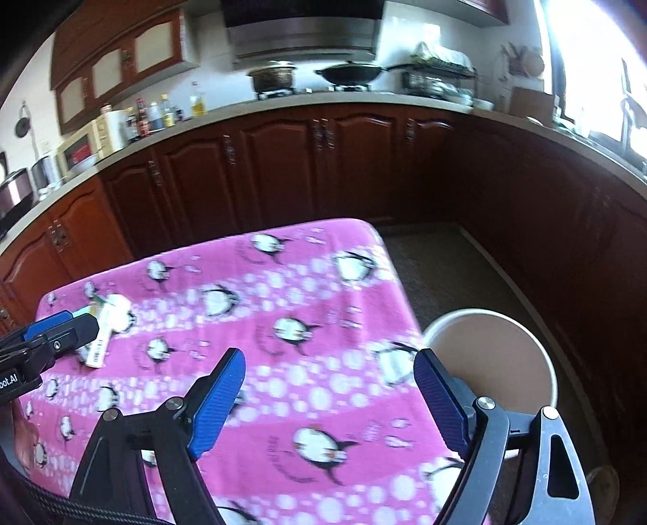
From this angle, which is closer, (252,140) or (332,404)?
(332,404)

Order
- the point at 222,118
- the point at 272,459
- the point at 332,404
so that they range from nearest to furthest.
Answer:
1. the point at 272,459
2. the point at 332,404
3. the point at 222,118

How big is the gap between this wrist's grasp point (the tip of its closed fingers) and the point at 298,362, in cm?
14.0

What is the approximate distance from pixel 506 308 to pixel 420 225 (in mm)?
700

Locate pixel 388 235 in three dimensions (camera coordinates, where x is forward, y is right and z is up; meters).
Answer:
(1.414, 0.366, 0.301)

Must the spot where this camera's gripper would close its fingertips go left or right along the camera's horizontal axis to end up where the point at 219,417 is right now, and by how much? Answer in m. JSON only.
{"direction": "left", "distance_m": 0.042}

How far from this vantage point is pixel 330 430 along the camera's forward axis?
0.201 meters

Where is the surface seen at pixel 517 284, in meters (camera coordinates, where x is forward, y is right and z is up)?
(0.950, 0.927, 0.010)

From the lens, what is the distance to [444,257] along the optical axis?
123.6 centimetres

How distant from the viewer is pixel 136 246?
1151 millimetres

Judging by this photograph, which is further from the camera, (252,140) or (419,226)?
(419,226)

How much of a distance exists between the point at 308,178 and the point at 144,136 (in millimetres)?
1049

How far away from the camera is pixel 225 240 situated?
365 mm

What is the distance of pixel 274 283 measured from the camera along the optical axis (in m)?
0.336

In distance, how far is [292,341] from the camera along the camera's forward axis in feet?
0.925

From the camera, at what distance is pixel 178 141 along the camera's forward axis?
33.72 inches

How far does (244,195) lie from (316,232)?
91.2 cm

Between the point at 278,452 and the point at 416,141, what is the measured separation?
131.2cm

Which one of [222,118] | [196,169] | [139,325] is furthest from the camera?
[196,169]

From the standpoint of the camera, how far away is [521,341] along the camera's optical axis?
35.0 cm

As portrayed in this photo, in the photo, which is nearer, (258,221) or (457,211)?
(258,221)

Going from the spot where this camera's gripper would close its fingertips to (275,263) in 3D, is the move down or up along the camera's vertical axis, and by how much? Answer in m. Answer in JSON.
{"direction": "up", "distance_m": 0.069}

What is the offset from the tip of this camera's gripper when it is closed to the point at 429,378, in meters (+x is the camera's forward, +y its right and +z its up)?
(-0.034, 0.043, -0.003)

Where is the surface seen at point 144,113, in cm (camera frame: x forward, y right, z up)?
(89.1, -106.0, 101.4)

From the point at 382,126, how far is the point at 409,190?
1.275 ft

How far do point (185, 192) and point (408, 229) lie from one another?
124.3 cm

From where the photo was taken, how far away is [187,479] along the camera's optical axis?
4.0cm
